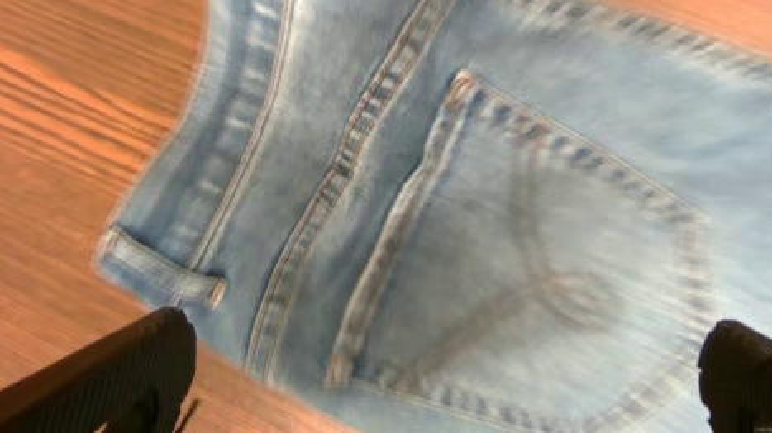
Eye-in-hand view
(1) As seen in the picture, which way should the gripper move horizontally to make room between itself and the pocket at <528, 319>?
Solution: left
(2) The pocket at <528, 319> needs to end up where the denim at <485, 180> is; how far left/right, up/down and forward/back should it go by the camera's axes? (Unit: centimeters) Use signs: + is right and up and forward.
Solution: (-2.0, 6.3, 0.0)
